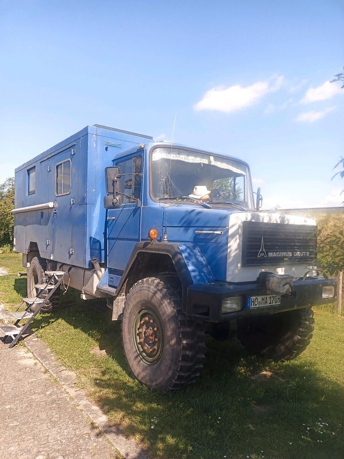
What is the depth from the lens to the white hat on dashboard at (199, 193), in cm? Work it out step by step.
Opposite edges: (188, 195), (209, 195)
Physical size across the line of sight ≈ 25.4 cm
Apparent size = 209 - 188 = 21 px
Focal length ≈ 360 px
Distance from the camera = focal length × physical size / apparent size = 360 × 25.4 / 21 = 435.4 cm
